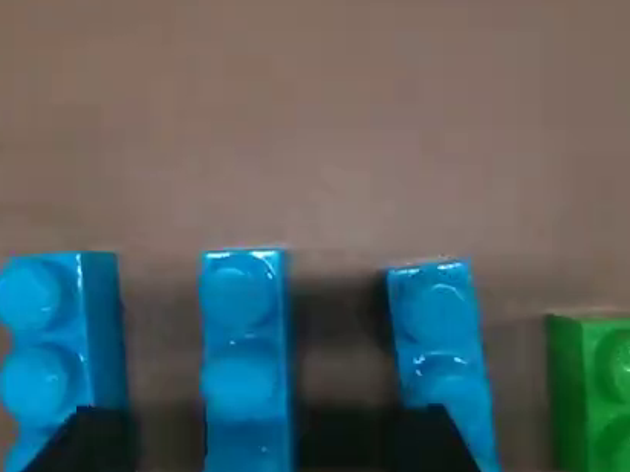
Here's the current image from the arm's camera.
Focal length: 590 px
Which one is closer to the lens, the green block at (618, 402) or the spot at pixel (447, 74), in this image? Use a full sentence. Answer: Depth-wise, of the green block at (618, 402) and the spot at pixel (447, 74), the nearer is the green block at (618, 402).
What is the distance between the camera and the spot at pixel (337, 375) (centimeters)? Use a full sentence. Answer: From the viewpoint of this photo, the spot at pixel (337, 375) is 25.9 cm away.
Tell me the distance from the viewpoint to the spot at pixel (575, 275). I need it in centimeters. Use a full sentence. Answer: Relative to the camera, the spot at pixel (575, 275) sits at a depth of 25.7 cm.
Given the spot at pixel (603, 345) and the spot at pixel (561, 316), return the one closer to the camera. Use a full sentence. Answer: Of the two, the spot at pixel (603, 345) and the spot at pixel (561, 316), the one nearest the camera is the spot at pixel (603, 345).
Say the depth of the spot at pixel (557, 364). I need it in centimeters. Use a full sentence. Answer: From the lens, the spot at pixel (557, 364) is about 24.7 cm away.
